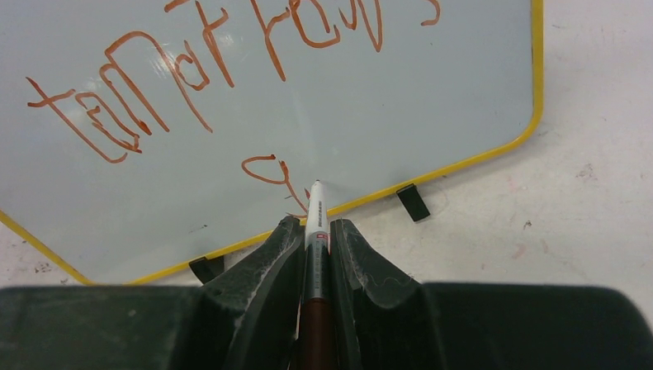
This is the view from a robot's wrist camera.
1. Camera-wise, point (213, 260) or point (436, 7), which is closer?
point (436, 7)
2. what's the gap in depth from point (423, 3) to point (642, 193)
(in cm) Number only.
4.3
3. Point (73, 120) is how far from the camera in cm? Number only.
19.8
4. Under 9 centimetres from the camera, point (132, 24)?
No.
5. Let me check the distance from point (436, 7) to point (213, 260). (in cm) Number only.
22.0
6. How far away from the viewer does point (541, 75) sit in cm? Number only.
21.7
